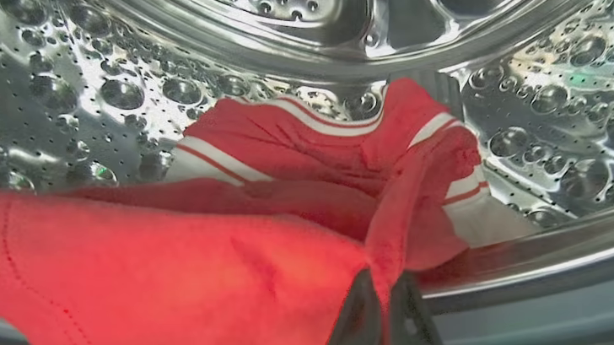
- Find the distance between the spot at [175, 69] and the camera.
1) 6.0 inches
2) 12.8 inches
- 2
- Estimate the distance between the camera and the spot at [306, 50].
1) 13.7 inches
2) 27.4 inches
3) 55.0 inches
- 1
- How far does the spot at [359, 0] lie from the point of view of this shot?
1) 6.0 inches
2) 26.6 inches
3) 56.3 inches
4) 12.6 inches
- 4
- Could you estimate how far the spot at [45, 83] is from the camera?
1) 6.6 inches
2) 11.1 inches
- 2
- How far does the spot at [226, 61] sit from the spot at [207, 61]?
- 0.6 inches
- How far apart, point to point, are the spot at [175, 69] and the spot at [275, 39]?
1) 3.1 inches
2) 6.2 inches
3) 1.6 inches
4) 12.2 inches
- 1
